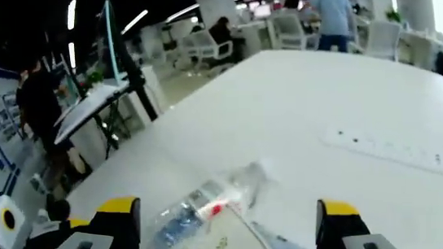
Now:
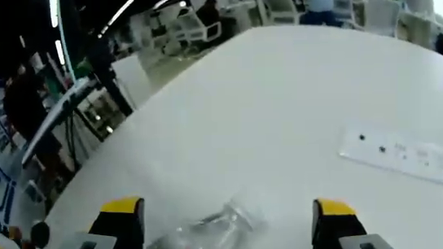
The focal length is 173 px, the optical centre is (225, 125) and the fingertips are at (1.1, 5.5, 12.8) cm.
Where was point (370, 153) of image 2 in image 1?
[352, 145]
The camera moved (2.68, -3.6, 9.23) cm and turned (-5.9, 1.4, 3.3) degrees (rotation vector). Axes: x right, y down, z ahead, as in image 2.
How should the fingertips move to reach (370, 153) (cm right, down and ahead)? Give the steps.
Same point in image 1: (352, 145)
Lens distortion: too large to triangulate
Depth by eye ≈ 15.1 cm
Right of the camera ≈ 17.2 cm
Down from the camera ≈ 3.3 cm
Offset = (right, down, depth) − fingertips = (17.2, 3.3, 15.1) − (1.1, 5.5, 12.8) = (16.1, -2.2, 2.3) cm
Between the fingers? no
